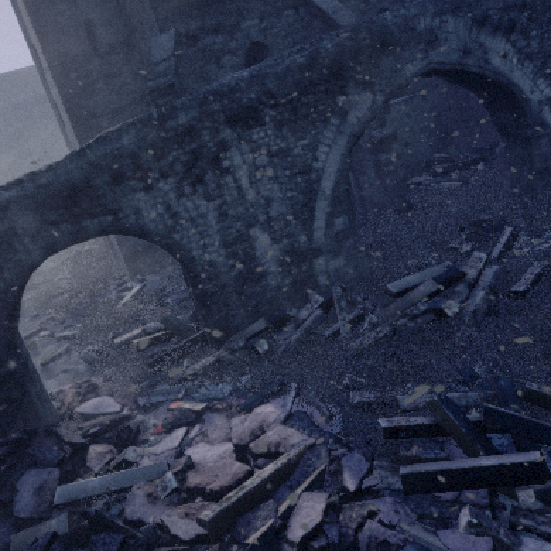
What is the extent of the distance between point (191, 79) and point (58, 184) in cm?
540

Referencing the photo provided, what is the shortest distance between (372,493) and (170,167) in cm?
494

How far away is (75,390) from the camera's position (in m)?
8.26

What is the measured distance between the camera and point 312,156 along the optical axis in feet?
25.8

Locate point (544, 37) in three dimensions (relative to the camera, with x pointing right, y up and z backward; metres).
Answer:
(5.36, 4.84, -9.41)

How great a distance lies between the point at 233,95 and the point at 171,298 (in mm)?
5582

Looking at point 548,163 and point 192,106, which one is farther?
point 548,163

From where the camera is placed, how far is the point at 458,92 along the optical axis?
1421cm

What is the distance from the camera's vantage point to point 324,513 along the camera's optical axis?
4.68 metres

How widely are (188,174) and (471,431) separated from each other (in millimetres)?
4886

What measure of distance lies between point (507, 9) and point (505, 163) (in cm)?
322

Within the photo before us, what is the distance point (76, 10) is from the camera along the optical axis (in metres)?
10.7

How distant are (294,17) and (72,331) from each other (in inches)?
392

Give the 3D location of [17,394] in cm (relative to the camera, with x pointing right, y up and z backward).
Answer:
(-394, -181, -670)

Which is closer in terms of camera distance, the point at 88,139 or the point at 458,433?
the point at 458,433

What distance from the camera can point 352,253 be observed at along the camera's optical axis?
877 centimetres

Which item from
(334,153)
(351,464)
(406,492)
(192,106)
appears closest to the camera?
(406,492)

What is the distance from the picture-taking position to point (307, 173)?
790 centimetres

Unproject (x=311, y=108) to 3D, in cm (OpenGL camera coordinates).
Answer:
(60, 288, -761)

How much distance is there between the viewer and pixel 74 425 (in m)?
7.42

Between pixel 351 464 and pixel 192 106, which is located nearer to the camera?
pixel 351 464

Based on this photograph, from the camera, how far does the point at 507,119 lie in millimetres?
10093

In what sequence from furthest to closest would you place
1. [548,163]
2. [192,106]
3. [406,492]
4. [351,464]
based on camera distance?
[548,163] → [192,106] → [351,464] → [406,492]
